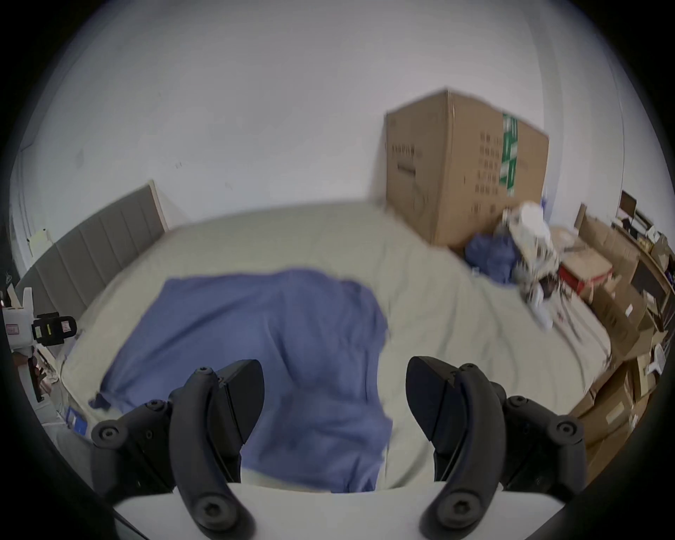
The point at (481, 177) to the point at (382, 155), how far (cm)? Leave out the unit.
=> 65.3
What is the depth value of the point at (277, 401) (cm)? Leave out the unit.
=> 24.9
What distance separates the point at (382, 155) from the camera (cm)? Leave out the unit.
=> 99.0
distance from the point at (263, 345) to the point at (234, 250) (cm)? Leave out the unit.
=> 45.7
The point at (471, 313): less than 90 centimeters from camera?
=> Yep.
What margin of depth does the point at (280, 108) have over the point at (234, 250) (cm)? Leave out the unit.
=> 13.4
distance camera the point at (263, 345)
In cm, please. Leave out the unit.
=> 33.8
